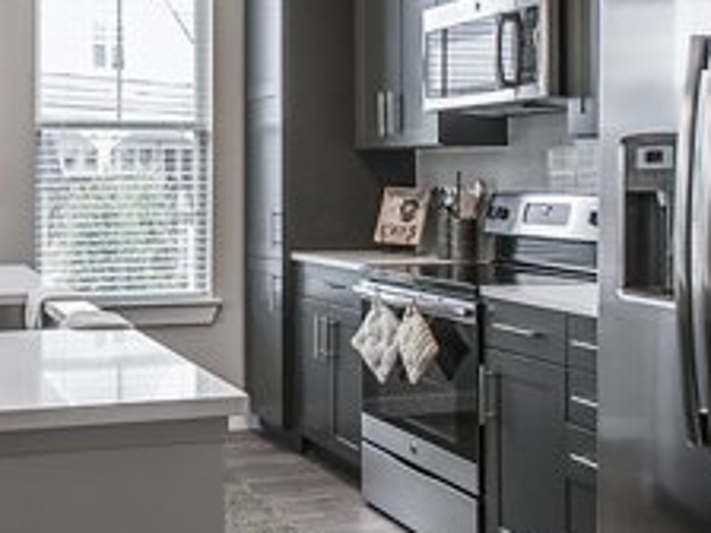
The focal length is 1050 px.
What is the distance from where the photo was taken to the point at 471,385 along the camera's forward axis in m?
3.63

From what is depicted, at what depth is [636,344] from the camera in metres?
2.57

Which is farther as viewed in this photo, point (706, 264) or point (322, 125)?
point (322, 125)

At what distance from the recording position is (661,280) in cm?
259

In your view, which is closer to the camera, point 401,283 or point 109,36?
point 401,283

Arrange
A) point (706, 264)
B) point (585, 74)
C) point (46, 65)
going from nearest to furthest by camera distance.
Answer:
point (706, 264)
point (585, 74)
point (46, 65)

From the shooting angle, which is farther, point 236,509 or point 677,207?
point 236,509

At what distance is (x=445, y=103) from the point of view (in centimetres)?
422

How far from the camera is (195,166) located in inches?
206

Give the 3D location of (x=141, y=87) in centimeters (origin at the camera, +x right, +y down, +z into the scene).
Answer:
(-105, -88, 505)

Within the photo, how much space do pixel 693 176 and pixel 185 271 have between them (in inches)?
131

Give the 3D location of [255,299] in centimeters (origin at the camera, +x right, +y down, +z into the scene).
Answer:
(-50, 16, 525)

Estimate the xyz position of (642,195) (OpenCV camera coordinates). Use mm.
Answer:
(636, -172, 2595)

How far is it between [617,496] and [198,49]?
3.25 metres

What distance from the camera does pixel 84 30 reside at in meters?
4.89

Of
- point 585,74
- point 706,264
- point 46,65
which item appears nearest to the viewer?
point 706,264

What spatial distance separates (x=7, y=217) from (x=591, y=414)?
2875mm

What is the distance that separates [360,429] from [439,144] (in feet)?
3.92

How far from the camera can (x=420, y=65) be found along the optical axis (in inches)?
175

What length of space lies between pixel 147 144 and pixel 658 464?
3225 mm

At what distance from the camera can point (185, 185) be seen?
522 cm

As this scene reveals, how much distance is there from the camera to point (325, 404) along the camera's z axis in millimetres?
4699

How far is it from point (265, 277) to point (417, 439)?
4.74 ft
